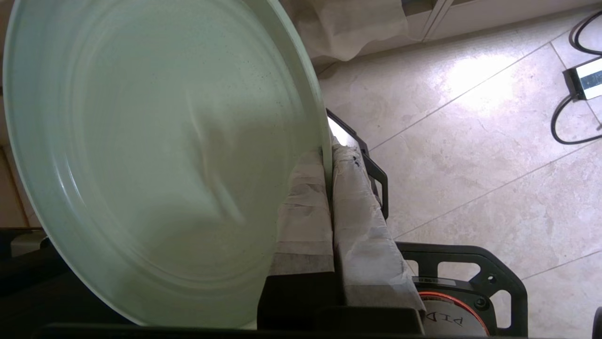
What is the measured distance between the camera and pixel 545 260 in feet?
3.223

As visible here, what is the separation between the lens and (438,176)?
3.349ft

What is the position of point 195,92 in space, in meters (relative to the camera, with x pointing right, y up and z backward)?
(-0.057, 0.042, -0.163)

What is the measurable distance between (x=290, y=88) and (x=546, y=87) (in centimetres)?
107.0

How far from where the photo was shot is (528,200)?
3.160 feet

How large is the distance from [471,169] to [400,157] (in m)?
0.224

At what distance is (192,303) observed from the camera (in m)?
0.184

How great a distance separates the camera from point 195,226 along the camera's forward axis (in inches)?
7.38

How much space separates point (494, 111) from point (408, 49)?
0.329 metres

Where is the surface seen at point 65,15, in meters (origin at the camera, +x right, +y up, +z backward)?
(-0.115, 0.076, -0.148)

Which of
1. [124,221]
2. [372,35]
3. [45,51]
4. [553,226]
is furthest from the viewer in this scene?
[553,226]

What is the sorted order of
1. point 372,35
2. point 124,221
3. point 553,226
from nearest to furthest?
point 124,221
point 372,35
point 553,226

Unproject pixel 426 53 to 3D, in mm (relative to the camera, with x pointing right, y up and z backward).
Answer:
(395, 370, -963)

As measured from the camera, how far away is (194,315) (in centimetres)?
17.9

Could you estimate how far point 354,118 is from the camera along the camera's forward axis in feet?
3.478

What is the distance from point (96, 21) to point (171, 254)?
136 mm

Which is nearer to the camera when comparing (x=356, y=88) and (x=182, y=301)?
(x=182, y=301)

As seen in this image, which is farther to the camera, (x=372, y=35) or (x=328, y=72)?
(x=328, y=72)

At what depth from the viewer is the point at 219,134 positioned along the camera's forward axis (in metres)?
0.167

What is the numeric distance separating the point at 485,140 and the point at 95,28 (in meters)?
1.062

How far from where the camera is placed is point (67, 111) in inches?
6.86

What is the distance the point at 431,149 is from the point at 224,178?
0.966 meters

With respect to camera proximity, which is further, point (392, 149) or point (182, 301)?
point (392, 149)
